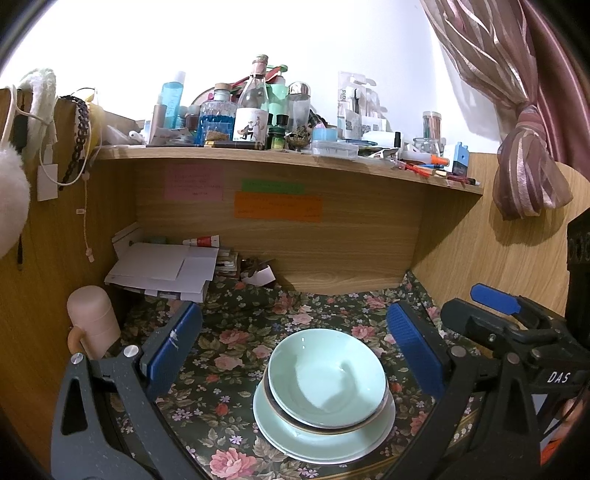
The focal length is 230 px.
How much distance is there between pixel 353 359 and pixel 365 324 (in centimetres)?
22.0

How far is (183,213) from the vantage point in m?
0.493

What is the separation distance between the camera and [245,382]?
0.968ft

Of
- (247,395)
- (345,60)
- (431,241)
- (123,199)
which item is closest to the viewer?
(247,395)

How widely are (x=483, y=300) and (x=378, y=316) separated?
38.5cm

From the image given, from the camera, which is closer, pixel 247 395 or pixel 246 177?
pixel 247 395

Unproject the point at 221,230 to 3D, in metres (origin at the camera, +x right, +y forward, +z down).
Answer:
(-0.176, 0.522, -0.017)

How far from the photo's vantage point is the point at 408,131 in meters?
0.535

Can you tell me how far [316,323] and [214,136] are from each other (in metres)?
0.422

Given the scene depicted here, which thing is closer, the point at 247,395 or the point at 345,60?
the point at 247,395

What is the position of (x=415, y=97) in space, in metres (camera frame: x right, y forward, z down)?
(0.357, 0.505, -0.415)

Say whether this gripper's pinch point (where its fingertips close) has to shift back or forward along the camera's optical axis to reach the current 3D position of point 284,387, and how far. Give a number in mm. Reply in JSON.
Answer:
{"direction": "forward", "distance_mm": 100}

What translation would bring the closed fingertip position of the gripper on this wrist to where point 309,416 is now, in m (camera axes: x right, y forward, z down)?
(0.016, 0.064, 0.165)

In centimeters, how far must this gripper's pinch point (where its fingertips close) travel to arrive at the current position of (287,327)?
35.9

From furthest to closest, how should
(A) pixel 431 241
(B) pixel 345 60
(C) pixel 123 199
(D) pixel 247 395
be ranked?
(A) pixel 431 241 → (B) pixel 345 60 → (C) pixel 123 199 → (D) pixel 247 395

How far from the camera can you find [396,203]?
0.577 m

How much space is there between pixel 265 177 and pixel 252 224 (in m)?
0.115

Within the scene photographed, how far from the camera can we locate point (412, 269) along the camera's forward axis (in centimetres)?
63.1

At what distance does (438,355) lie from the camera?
0.203 ft

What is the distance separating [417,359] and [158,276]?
399mm

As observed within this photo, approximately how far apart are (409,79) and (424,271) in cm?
57.6

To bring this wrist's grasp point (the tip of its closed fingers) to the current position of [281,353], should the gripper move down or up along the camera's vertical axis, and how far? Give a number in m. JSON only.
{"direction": "down", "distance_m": 0.110}

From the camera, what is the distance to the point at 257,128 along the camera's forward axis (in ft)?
0.982

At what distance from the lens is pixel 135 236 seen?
0.446m

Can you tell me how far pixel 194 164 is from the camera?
18.30 inches

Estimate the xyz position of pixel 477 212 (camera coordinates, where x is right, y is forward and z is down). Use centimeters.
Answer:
(41.4, 38.8, -5.7)

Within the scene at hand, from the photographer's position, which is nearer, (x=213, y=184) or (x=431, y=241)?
(x=213, y=184)
